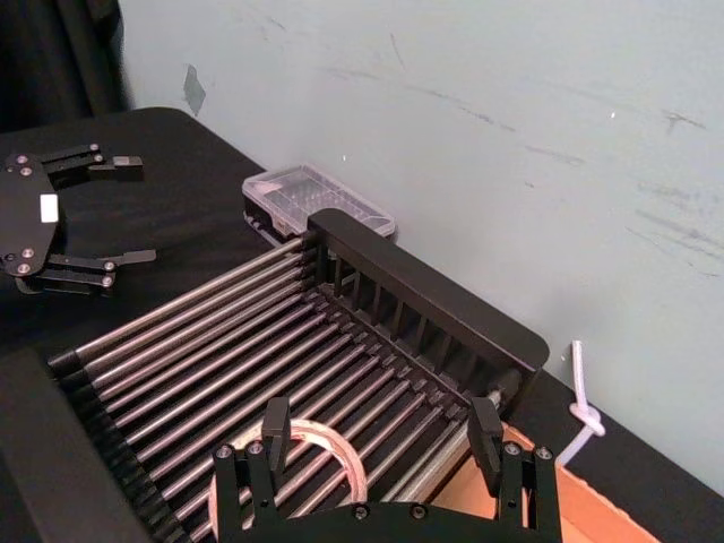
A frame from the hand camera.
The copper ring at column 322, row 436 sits 29.7 cm from the camera.
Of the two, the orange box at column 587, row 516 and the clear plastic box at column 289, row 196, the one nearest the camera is the orange box.
